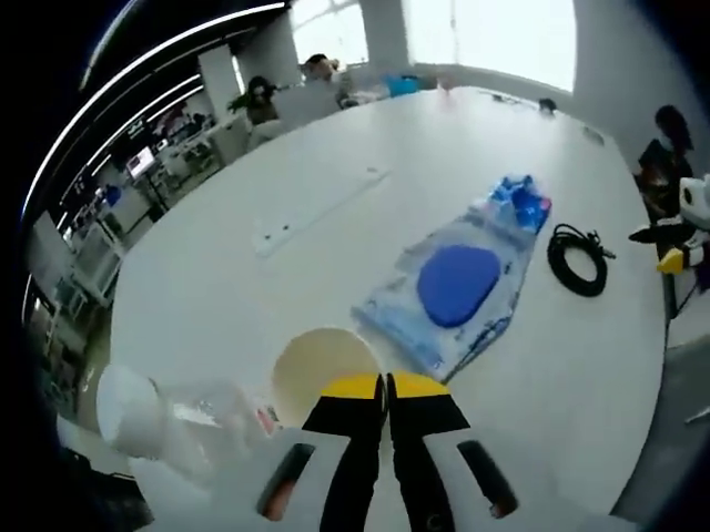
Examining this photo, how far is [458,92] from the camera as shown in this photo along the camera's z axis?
1038 mm

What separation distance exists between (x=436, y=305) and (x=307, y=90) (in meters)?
1.624

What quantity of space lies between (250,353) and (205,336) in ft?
0.283

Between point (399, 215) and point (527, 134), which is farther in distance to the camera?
point (527, 134)

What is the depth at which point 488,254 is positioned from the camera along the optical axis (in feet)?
0.827

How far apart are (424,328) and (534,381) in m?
0.123

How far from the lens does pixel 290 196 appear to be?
16.02 inches

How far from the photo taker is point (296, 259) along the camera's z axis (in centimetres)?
30.0

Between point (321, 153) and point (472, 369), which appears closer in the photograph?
point (472, 369)

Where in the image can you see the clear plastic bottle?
(183, 410)

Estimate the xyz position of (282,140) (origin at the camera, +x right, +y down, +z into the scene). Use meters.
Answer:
(-0.343, -0.476, 0.692)

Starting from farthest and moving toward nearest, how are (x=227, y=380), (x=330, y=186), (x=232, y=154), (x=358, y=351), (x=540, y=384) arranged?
(x=232, y=154) > (x=330, y=186) > (x=227, y=380) > (x=540, y=384) > (x=358, y=351)

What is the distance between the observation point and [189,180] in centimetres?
283.5

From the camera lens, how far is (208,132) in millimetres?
1826

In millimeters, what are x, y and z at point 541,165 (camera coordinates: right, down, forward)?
(377, -249, 404)

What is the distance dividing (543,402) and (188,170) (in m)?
4.661

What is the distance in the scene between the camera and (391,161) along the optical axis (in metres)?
0.444

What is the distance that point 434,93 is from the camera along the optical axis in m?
0.989
